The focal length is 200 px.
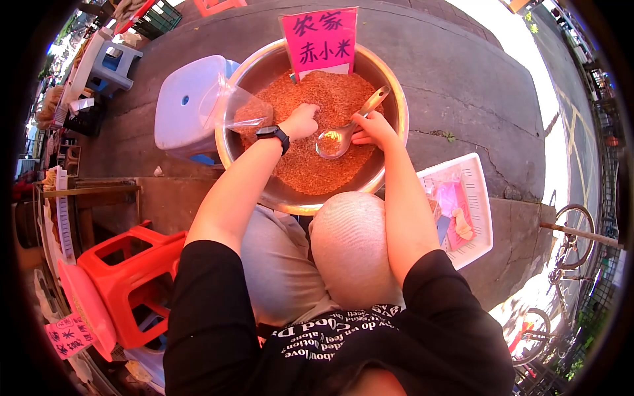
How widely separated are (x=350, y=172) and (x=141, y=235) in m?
0.753

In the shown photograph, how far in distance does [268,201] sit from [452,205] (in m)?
0.628

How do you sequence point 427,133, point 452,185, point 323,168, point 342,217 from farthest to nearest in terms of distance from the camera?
1. point 427,133
2. point 452,185
3. point 323,168
4. point 342,217

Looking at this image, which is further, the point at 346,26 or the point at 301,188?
the point at 301,188

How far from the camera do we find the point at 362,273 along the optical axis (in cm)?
27.1

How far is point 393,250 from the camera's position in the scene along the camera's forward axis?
269 mm

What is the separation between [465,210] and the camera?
2.069ft

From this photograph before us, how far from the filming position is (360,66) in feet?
1.336

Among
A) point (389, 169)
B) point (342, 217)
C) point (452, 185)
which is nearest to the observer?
point (342, 217)

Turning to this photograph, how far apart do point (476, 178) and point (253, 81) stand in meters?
0.761

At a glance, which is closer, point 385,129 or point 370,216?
point 370,216

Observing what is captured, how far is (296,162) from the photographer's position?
1.513 feet

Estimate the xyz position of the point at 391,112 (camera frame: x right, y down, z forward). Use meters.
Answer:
(0.155, -0.193, 0.405)

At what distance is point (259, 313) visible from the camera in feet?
1.073

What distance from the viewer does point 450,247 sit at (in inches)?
25.60

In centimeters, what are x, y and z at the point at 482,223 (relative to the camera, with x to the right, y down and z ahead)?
(60.5, 9.0, 58.4)

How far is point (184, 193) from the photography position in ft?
2.159

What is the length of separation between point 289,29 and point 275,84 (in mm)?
192

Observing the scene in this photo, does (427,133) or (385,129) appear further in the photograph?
(427,133)

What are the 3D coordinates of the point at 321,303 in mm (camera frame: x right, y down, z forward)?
(0, 211, 372)

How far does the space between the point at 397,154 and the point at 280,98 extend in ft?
1.026

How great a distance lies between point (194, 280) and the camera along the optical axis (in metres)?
0.158

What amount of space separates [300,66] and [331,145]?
19.7cm
